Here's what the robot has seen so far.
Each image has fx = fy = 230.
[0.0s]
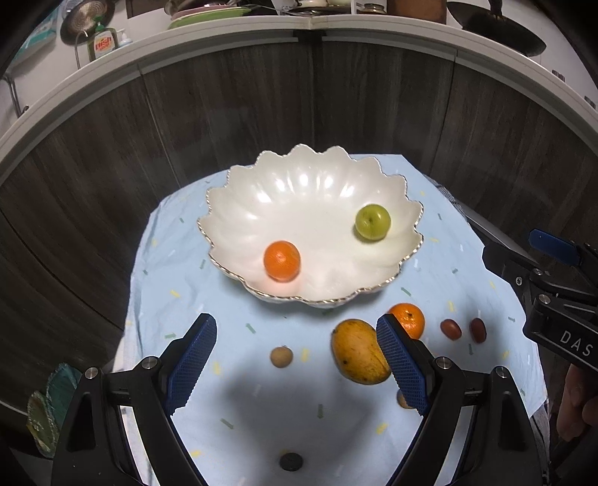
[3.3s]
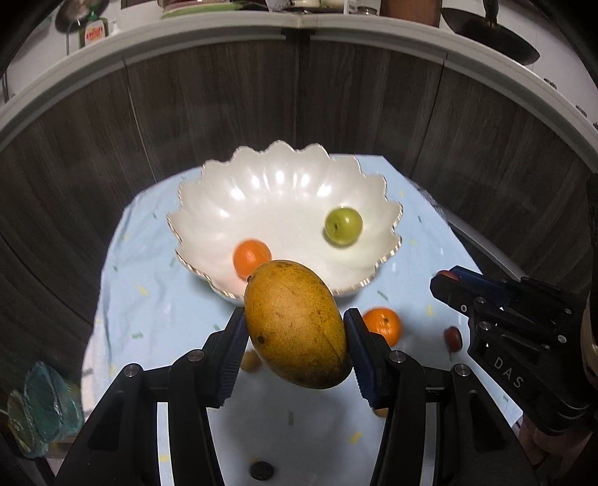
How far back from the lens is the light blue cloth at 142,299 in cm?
23.5 cm
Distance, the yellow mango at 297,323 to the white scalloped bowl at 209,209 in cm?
25.7 cm
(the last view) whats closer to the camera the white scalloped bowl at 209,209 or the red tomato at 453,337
the red tomato
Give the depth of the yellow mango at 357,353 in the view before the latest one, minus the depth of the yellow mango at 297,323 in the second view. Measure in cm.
9.2 cm
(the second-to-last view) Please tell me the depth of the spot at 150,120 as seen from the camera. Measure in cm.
32.6 cm
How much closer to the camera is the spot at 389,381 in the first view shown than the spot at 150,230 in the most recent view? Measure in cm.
11.0 cm
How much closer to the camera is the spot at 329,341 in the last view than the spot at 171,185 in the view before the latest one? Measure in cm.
35.2 cm
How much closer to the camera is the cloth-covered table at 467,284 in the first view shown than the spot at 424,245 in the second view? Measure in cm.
5.6 cm
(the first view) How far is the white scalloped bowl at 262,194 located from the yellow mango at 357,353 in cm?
27.1 cm
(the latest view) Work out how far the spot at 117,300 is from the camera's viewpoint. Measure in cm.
22.8 cm
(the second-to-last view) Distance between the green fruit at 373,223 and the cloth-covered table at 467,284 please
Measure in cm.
16.5 cm
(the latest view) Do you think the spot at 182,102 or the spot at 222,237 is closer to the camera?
the spot at 222,237
